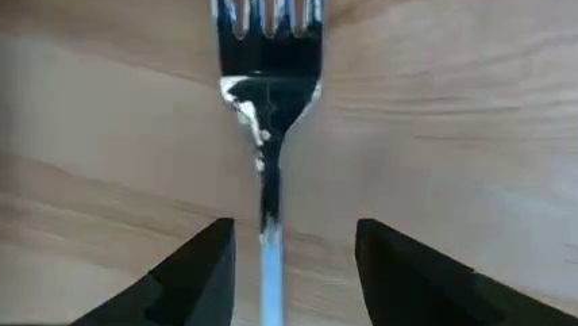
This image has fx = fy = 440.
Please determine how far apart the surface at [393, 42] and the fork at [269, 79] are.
3.3 cm
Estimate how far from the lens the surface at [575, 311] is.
13.0 cm
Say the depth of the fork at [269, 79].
10.5 cm
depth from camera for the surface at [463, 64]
11.3 cm
